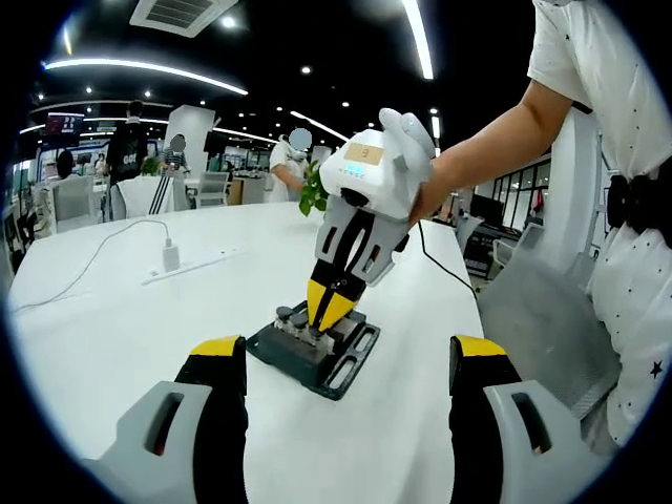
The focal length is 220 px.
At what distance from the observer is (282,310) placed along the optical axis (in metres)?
0.23

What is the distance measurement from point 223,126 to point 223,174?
388.3 centimetres

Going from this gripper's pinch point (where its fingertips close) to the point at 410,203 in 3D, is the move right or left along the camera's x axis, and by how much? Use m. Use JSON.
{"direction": "right", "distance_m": 0.047}

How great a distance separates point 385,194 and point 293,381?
211 mm

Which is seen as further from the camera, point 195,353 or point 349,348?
point 349,348

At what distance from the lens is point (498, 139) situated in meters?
0.18

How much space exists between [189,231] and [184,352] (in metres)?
0.56

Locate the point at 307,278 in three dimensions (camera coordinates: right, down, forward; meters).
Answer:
(-0.078, 0.072, 0.464)

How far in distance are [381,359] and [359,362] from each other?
0.118 ft

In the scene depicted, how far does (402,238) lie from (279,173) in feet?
4.93

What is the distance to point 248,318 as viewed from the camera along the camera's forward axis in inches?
11.64

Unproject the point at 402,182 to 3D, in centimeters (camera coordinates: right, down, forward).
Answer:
(4.1, -4.4, 14.8)

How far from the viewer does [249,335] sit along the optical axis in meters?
0.26

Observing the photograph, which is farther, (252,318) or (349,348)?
(252,318)

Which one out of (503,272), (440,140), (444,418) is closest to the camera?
(444,418)

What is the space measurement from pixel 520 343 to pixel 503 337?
4.8cm

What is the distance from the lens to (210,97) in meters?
3.98

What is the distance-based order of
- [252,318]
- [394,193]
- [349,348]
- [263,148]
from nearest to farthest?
[394,193]
[349,348]
[252,318]
[263,148]

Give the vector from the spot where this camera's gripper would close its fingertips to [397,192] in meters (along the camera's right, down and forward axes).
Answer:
(0.033, -0.094, 0.029)

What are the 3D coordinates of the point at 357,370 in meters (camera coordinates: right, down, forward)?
(0.016, 0.150, 0.235)

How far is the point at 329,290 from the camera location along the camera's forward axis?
0.686ft

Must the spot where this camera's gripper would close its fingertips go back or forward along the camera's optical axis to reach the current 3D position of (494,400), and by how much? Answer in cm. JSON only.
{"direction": "back", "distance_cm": 6.7}

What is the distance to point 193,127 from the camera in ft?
14.23

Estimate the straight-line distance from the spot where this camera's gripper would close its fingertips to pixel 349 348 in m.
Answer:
0.17

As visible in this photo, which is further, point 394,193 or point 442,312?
point 442,312

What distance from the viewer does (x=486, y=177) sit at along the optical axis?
0.21 metres

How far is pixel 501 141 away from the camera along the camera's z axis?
7.16 inches
